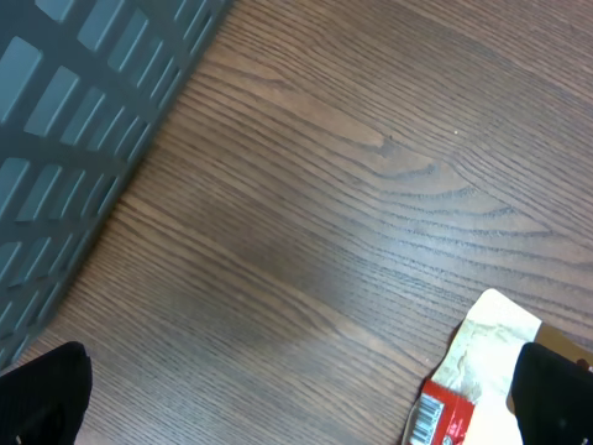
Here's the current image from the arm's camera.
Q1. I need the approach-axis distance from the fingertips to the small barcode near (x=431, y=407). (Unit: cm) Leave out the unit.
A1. 11.4

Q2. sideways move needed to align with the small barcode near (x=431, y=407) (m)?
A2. right: 0.090

